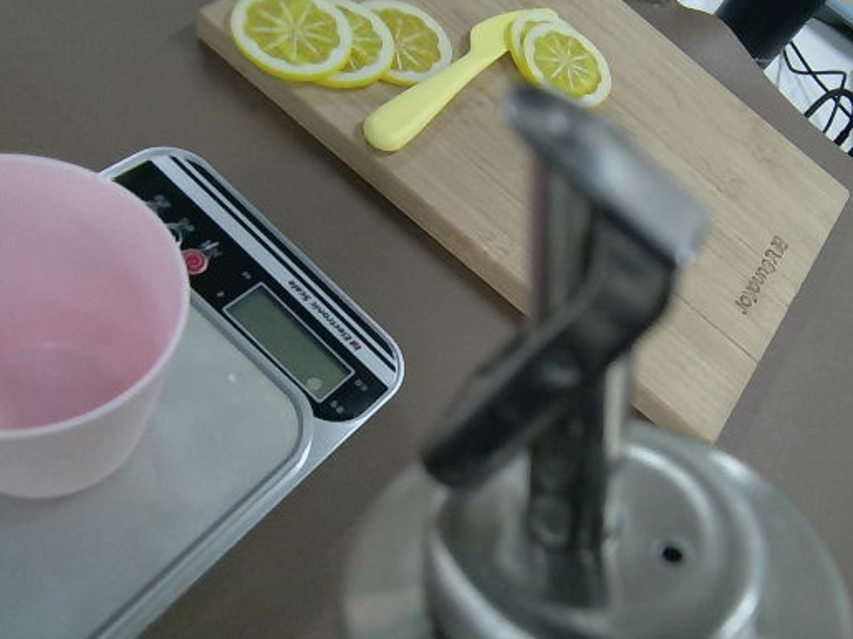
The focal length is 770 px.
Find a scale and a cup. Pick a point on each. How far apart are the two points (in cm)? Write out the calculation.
Scale: pixel (282, 368), depth: about 30.3 cm
Cup: pixel (70, 272), depth: about 22.4 cm
Difference across the image: about 5.0 cm
Depth difference = 30.3 - 22.4 = 7.9 cm
Straight-line distance = sqrt(difference across the image^2 + depth difference^2) = sqrt(5.0^2 + 7.9^2) = 9.3 cm
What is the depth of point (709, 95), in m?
0.49
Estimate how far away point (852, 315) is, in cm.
47.4
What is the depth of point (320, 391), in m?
0.30
